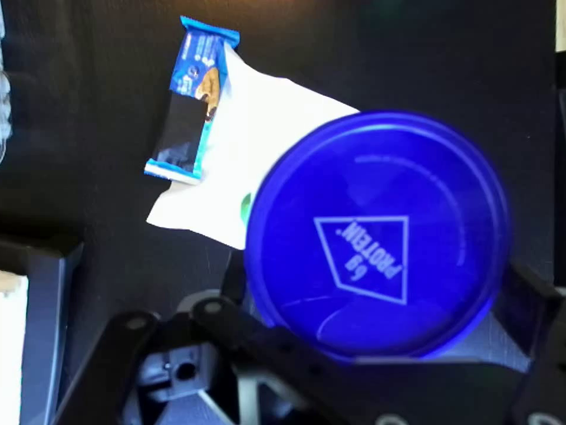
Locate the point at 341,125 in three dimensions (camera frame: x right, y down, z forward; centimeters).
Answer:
(1.9, -2.9, 14.2)

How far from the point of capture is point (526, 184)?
44.2 cm

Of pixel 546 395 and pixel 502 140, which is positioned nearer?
pixel 546 395

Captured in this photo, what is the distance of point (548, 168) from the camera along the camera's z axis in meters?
0.440

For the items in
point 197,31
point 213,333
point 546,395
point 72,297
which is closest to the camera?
point 546,395

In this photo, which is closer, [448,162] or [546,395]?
[546,395]

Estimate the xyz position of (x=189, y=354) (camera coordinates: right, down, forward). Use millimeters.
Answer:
(-24, 37, 113)

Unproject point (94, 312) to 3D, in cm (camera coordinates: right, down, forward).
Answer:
(-18.5, 9.8, 42.6)

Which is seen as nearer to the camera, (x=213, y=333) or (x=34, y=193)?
(x=213, y=333)

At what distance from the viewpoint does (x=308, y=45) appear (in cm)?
38.8

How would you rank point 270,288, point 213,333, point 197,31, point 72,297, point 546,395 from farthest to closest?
point 72,297 > point 197,31 > point 270,288 > point 213,333 > point 546,395

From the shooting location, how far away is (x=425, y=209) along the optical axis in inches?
5.90

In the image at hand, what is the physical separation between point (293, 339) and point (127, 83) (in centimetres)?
34.5

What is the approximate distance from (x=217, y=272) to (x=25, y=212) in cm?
18.3

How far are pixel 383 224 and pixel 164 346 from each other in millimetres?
82

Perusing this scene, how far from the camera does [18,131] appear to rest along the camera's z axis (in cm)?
37.9

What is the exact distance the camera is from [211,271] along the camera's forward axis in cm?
42.7

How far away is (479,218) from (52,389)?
0.389 meters

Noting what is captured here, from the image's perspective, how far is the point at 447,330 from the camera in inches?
5.83

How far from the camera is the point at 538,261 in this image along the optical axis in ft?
1.526

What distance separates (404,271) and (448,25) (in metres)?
0.331

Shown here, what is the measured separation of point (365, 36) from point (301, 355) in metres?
0.362

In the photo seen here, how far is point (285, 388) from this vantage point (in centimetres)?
8.2
